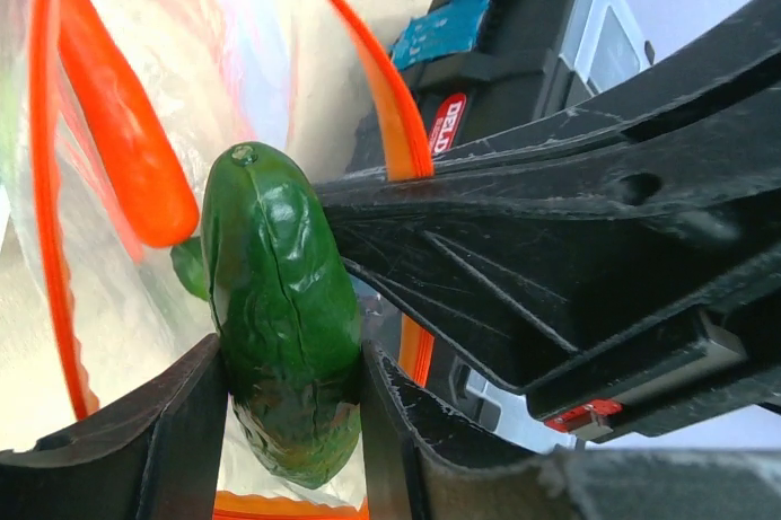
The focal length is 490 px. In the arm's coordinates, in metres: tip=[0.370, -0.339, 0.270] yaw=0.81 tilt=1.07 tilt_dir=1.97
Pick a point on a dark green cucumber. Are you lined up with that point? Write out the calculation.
Dark green cucumber: at (281, 296)
Where the gripper would land, going straight down: (101, 321)
Gap right in the image ≈ -0.024 m (measured parallel to the ground, though from here the point appears right of the landing spot)
Gap up in the image ≈ 0.013 m
Image right, in the arm's axes = (cos(yaw), sin(yaw)) = (cos(0.81), sin(0.81)) = (0.689, 0.724)
Image up, in the arm's axes = (-sin(yaw), cos(yaw)) = (-0.724, 0.689)
Move = gap right × image right + gap up × image up = -0.024 × (0.689, 0.724) + 0.013 × (-0.724, 0.689) = (-0.026, -0.008) m
Goal = tip + move = (0.370, -0.339) + (-0.026, -0.008) = (0.344, -0.347) m
Length of the move = √((-0.026)² + (-0.008)²) = 0.027 m
Lined up (within 0.02 m)? 0.027 ≥ 0.02, so no
